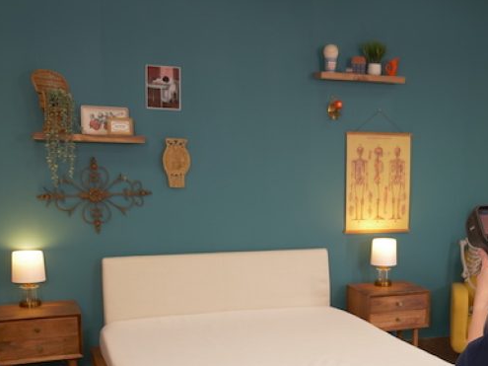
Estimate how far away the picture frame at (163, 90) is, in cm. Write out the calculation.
Edges: (163, 65), (163, 110)
True size: about 26.3 cm
Size in pixels = 110 - 65 = 45 px
Focal length: about 690 px
Distance from the camera = focal length * true size / size in pixels = 690 * 26.3 / 45 = 403.3 cm
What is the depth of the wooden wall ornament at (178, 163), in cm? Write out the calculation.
Edges: (176, 137), (176, 189)
True size: about 30.6 cm
Size in pixels = 189 - 137 = 52 px
Distance from the camera = focal length * true size / size in pixels = 690 * 30.6 / 52 = 406.0 cm
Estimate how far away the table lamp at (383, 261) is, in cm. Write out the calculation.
Edges: (383, 236), (383, 287)
True size: about 32.7 cm
Size in pixels = 287 - 236 = 51 px
Distance from the camera = focal length * true size / size in pixels = 690 * 32.7 / 51 = 442.4 cm
